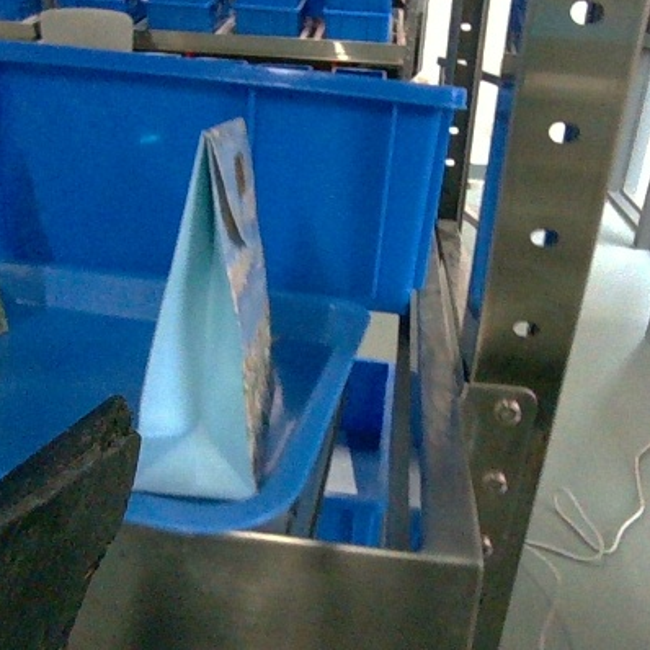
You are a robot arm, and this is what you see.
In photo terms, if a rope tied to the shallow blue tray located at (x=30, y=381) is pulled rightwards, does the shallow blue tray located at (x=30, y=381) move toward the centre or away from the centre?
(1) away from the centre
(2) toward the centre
2
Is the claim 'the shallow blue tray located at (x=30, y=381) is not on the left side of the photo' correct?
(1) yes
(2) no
2
